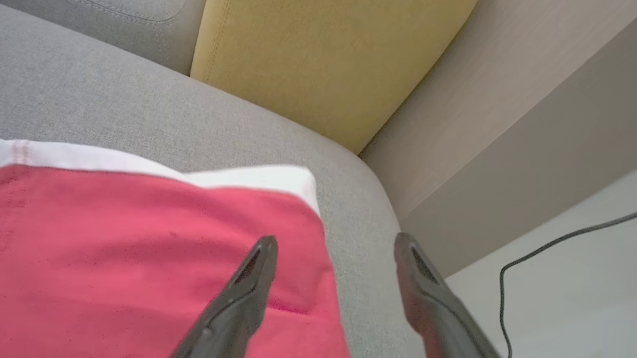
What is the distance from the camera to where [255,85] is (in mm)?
409

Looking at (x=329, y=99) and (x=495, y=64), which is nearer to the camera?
(x=495, y=64)

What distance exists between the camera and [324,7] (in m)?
0.342

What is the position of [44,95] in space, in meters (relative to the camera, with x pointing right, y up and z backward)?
(-0.217, 0.067, -0.245)

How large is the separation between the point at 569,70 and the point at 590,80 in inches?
1.18

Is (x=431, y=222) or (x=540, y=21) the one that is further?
(x=431, y=222)

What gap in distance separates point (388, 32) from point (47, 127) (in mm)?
345

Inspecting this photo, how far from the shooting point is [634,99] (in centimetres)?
30.9

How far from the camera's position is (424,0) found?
13.74 inches

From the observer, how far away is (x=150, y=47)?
463 millimetres

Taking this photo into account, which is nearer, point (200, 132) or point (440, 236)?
point (200, 132)

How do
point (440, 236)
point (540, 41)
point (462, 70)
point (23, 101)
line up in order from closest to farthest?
point (23, 101) → point (540, 41) → point (462, 70) → point (440, 236)

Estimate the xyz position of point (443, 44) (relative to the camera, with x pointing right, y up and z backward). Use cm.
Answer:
(16.5, 17.6, -40.0)

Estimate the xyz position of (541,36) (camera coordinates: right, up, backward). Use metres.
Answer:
(0.221, 0.141, -0.293)

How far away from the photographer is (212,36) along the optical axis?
366mm

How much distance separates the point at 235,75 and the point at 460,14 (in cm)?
29.0

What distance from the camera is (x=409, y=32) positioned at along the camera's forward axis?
37.1 cm

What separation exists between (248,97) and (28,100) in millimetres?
231

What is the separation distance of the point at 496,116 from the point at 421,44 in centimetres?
13.4

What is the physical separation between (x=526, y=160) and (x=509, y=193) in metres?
0.065

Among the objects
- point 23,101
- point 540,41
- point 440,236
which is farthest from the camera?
point 440,236

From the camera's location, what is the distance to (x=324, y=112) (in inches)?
17.50

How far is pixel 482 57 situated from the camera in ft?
1.141
